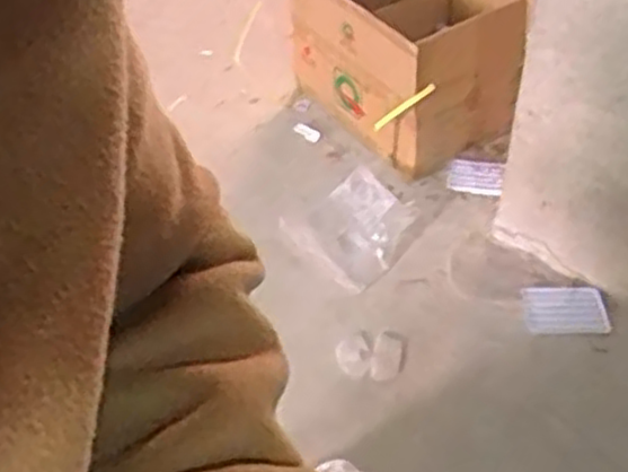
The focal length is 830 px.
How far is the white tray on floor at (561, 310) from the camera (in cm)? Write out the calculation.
Opposite edges: (522, 310), (607, 311)
Real span ≈ 13.5 cm
Apparent span = √((607 - 522)² + (311 - 310)²) = 85 px
Depth = focal length · real span / apparent span = 830 · 13.5 / 85 = 131.8 cm
